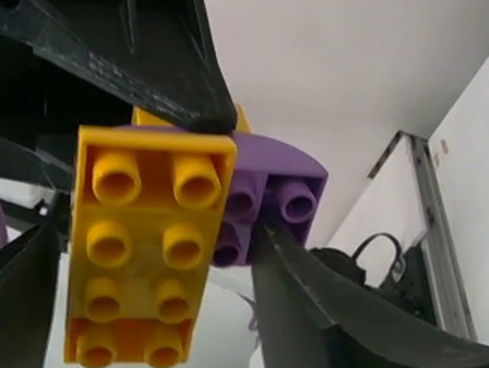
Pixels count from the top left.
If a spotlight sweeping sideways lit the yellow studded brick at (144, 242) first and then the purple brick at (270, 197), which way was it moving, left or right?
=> right
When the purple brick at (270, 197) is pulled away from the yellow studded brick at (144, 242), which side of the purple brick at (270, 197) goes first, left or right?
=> right
